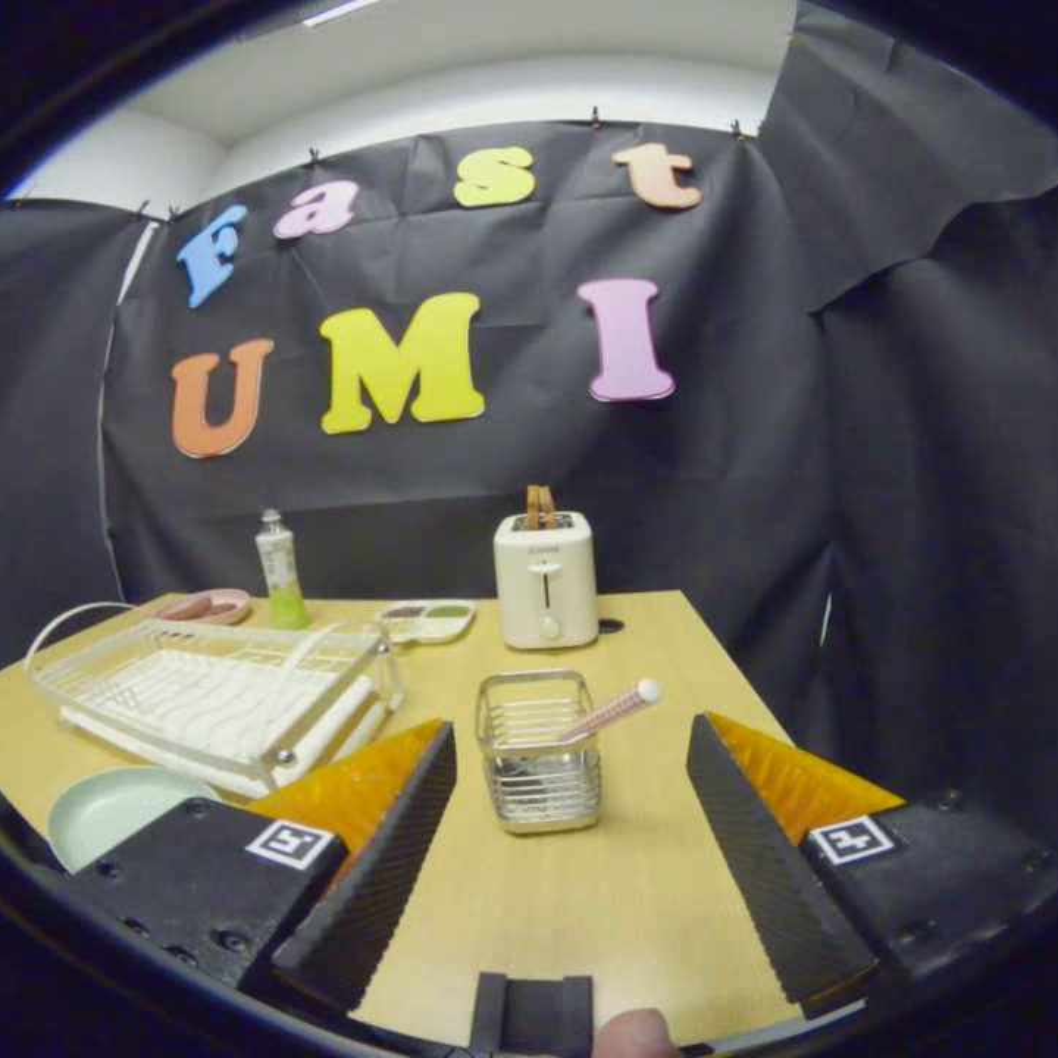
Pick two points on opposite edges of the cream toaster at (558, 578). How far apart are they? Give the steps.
True size ≈ 11.6 cm
Opposite edges: (496, 584), (594, 576)
Size in the image = √((594 - 496)² + (584 - 576)²) = 98 px
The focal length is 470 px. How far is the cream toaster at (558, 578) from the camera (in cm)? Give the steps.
Depth = focal length · true size / size in the image = 470 · 11.6 / 98 = 55.6 cm
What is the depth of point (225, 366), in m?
0.73
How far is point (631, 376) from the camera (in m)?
0.80
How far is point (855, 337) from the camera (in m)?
0.65
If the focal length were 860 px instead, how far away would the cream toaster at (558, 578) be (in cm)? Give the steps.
Depth = focal length · true size / size in the image = 860 · 11.6 / 98 = 101.8 cm
